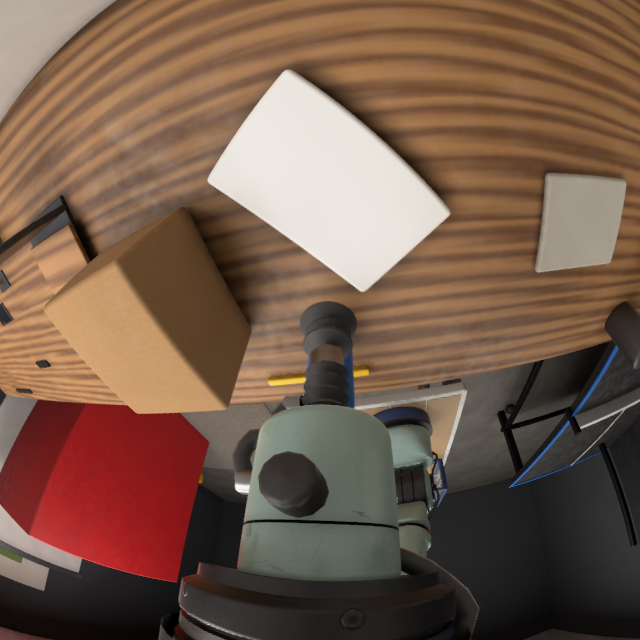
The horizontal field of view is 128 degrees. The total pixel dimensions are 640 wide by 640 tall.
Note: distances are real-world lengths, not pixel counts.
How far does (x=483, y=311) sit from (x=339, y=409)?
507 mm

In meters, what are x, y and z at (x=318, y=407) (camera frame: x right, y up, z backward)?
(0.000, -0.022, -0.070)

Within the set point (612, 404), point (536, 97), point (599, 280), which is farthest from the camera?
point (612, 404)

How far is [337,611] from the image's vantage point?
26 mm

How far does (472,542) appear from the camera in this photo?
10.946 ft

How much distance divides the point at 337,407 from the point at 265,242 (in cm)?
38.2

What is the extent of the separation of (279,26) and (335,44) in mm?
75

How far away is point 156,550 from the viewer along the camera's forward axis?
163.3 cm

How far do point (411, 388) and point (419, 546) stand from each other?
6.130 feet

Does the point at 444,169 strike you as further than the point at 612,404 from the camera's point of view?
No

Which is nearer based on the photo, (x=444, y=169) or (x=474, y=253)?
(x=444, y=169)

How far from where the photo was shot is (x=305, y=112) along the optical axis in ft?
0.88

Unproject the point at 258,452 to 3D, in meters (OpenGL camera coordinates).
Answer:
(-0.016, -0.035, -0.068)

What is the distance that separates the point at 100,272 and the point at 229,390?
0.806 feet

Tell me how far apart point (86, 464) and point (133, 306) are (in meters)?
2.06

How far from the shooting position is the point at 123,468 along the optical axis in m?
1.67

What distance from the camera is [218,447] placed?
3020 millimetres

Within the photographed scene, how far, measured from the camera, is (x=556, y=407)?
7.906 feet

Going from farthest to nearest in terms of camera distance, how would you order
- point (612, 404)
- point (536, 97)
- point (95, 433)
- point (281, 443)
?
point (95, 433)
point (612, 404)
point (536, 97)
point (281, 443)

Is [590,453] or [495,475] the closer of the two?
[590,453]

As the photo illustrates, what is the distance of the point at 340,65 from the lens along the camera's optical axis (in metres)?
0.25

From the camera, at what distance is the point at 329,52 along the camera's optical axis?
0.24 meters

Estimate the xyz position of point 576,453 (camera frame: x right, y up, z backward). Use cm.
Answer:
(220.9, -115.0, -157.0)
